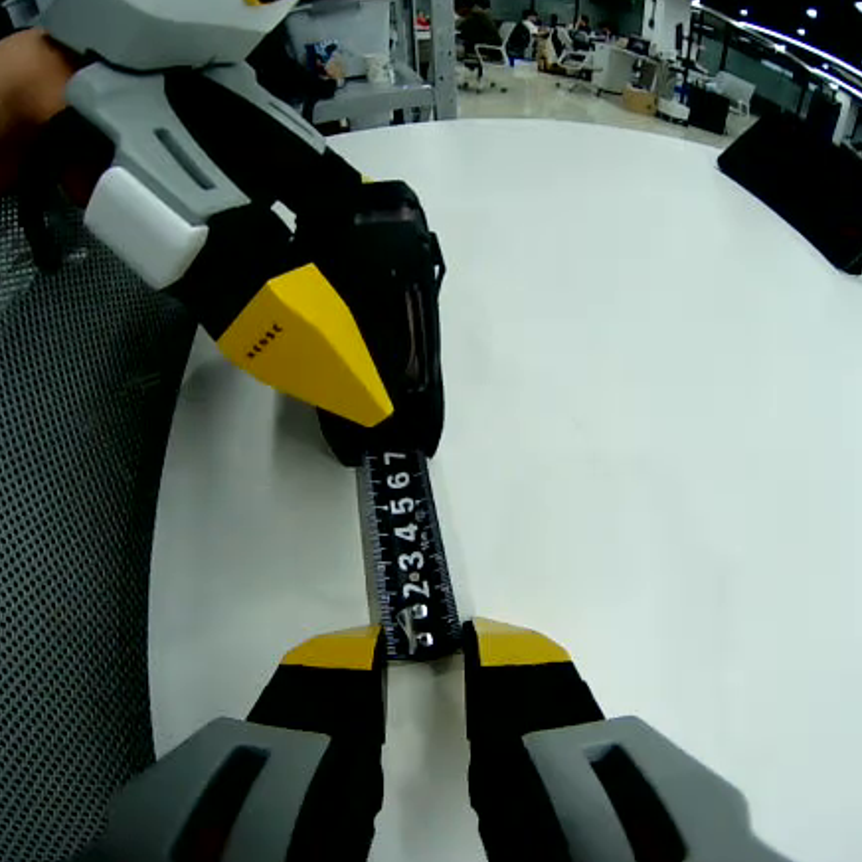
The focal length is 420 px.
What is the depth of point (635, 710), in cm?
10.3
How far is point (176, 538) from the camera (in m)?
0.15
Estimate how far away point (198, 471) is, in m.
0.17
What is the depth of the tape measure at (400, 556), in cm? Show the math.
Real size ~ 2.4 cm
Edges: (367, 564), (443, 548)
Size in pixels = sqrt((443 - 367)**2 + (564 - 548)**2) = 78 px
Depth = focal length * real size / size in pixels = 420 * 2.4 / 78 = 12.9 cm
